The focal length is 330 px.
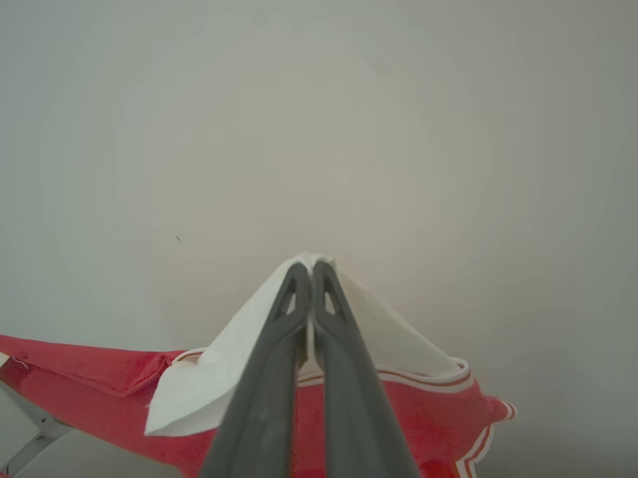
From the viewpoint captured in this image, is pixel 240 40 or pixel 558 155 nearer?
pixel 558 155

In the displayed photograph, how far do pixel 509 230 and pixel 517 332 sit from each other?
10.8 cm

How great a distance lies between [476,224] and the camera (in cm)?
29.1

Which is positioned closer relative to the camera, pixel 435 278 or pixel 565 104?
pixel 565 104

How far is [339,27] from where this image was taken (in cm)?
28.3

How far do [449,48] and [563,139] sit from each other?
0.111m

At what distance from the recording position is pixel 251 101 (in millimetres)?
345

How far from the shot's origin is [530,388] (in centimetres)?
33.6

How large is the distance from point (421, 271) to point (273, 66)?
254mm

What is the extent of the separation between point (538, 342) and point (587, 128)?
19.8cm

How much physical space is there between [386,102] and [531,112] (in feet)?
0.372

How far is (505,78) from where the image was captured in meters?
0.242

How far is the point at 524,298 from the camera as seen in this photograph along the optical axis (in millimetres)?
299

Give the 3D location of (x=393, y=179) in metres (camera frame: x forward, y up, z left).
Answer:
(0.309, 0.056, -0.071)

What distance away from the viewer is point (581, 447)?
0.339m

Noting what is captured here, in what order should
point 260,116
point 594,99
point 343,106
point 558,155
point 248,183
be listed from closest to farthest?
1. point 594,99
2. point 558,155
3. point 343,106
4. point 260,116
5. point 248,183

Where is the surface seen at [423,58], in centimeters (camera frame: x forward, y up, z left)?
(26.2, 14.7, -8.5)

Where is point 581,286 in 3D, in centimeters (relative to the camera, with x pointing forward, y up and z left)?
(27.3, -4.1, -22.4)

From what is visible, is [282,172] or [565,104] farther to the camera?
[282,172]

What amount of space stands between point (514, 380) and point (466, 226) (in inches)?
7.13

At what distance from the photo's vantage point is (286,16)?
0.992 feet

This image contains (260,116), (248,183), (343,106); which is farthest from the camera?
(248,183)

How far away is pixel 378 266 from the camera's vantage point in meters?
0.354
